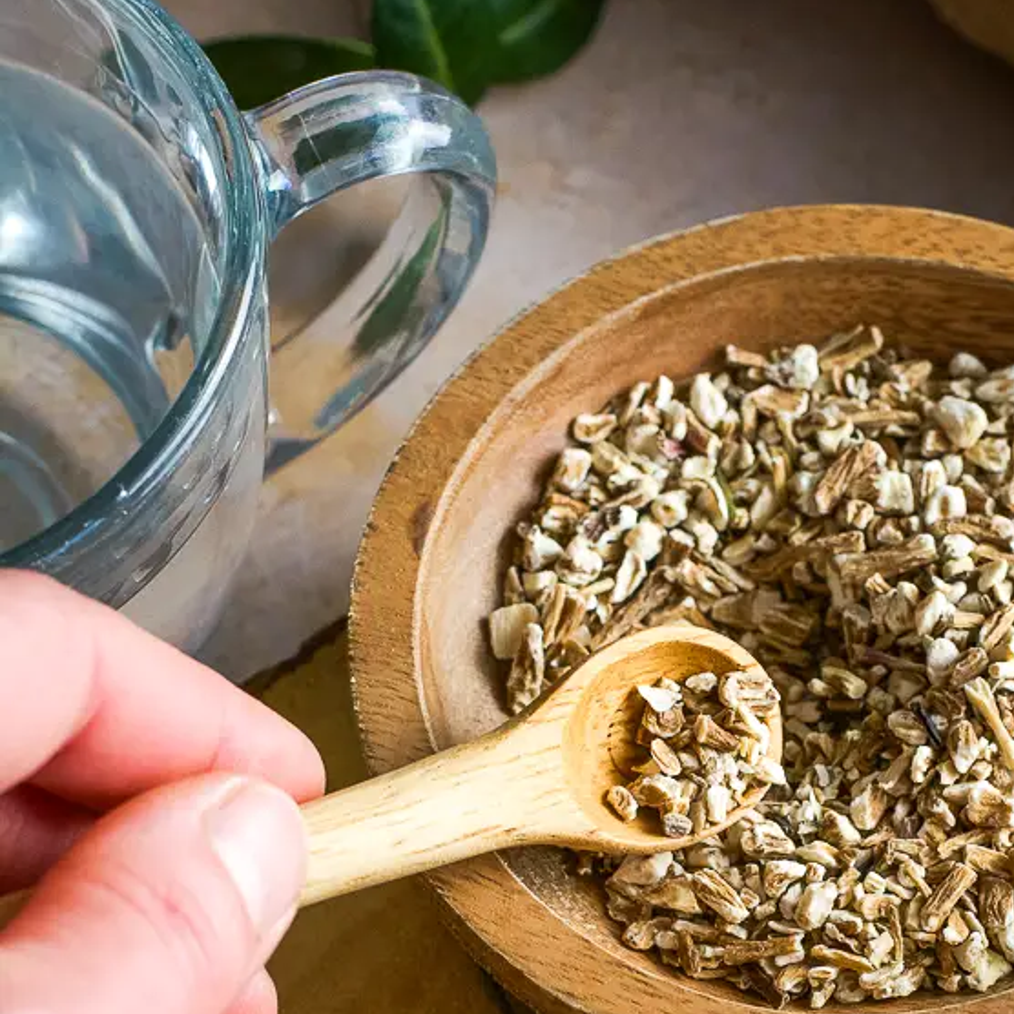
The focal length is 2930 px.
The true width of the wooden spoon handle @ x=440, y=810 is 0.011 metres.
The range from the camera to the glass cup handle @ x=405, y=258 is 0.363 metres.
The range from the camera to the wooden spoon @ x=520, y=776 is 0.326 metres.
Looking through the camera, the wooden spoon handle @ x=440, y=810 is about 0.318 metres away.
